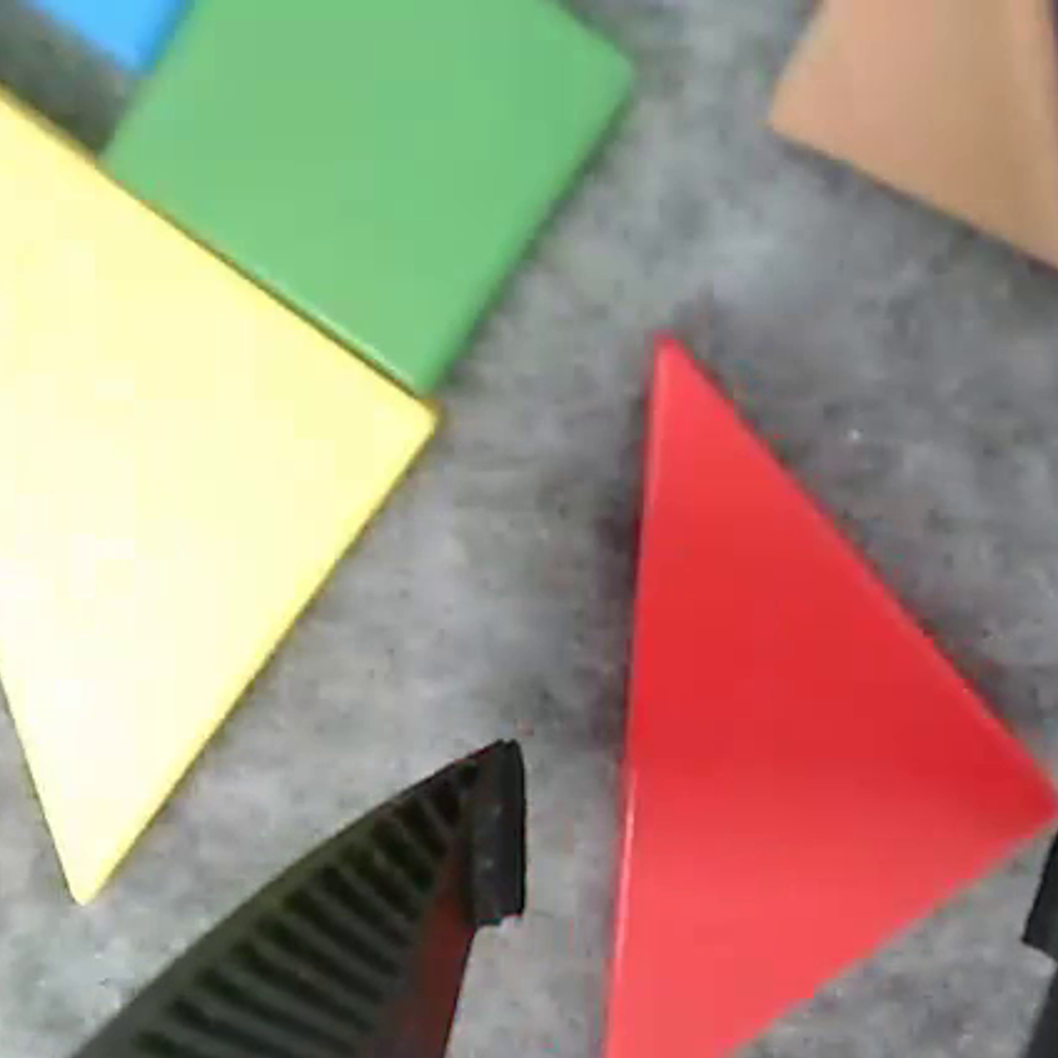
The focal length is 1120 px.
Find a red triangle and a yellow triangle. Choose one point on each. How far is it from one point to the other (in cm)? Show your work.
Red triangle: pixel (819, 784), depth ~ 12.3 cm
Yellow triangle: pixel (160, 460), depth ~ 11.1 cm
Gap across the image ~ 7.5 cm
Depth gap = 12.3 - 11.1 = 1.2 cm
Straight-line distance = sqrt(gap across the image**2 + depth gap**2) = sqrt(7.5**2 + 1.2**2) = 7.6 cm
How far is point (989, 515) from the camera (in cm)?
12.3
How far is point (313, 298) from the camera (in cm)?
10.7
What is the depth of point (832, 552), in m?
0.116
